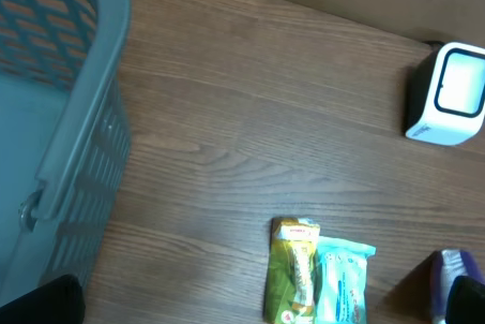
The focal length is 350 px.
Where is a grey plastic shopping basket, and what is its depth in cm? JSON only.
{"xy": [24, 131], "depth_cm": 42.5}
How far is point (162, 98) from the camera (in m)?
0.475
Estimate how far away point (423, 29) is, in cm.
52.5
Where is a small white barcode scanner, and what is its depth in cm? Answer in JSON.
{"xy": [452, 83], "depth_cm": 46.3}
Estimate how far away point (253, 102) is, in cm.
49.4
